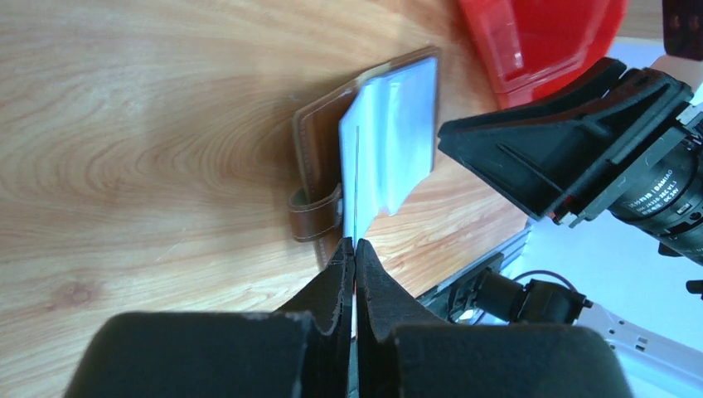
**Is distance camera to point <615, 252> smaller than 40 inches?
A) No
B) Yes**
B) Yes

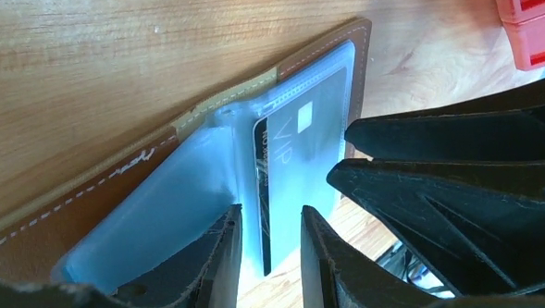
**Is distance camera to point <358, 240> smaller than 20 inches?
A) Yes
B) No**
A) Yes

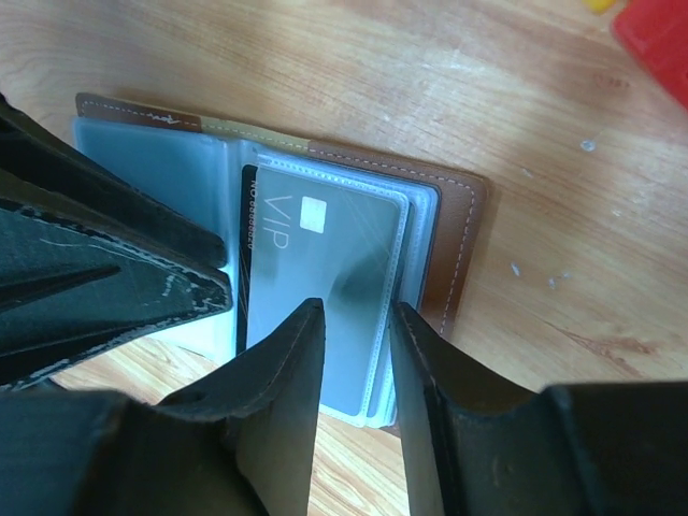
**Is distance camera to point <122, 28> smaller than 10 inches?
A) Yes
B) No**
A) Yes

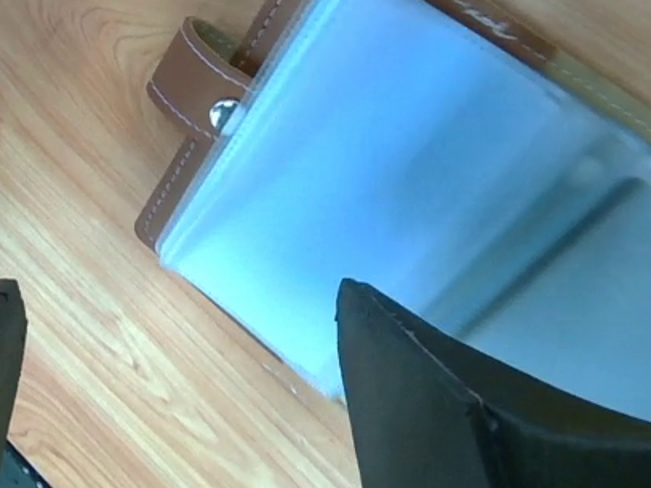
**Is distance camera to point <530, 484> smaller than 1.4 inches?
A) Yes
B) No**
B) No

